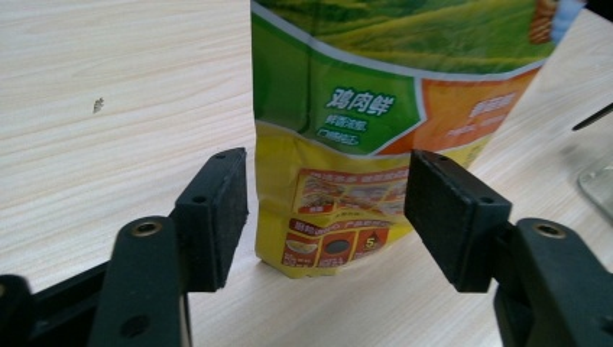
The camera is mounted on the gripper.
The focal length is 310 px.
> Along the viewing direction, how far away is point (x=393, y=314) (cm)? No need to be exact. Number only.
17
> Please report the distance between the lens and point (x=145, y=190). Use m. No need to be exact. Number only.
0.19
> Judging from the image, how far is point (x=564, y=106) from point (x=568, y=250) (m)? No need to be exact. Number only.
0.35
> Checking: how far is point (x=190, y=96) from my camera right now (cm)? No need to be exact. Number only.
25
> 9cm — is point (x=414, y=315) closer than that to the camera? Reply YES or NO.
NO
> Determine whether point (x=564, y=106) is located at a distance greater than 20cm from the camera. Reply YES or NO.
YES
